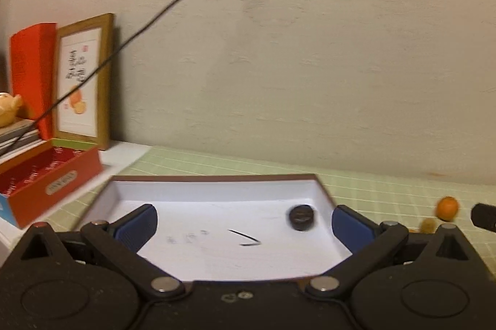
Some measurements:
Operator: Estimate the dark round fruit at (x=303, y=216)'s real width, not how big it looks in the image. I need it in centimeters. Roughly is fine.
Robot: Somewhere near 4 centimeters.
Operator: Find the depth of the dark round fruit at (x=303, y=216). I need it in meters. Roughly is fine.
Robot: Estimated at 0.35 meters.
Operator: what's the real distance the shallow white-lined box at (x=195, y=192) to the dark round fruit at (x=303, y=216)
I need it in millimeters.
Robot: Best guess: 170 millimeters.
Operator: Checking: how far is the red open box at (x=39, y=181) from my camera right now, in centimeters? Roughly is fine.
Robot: 34 centimeters from the camera.
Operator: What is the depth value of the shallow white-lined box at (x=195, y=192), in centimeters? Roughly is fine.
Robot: 41 centimeters or so.
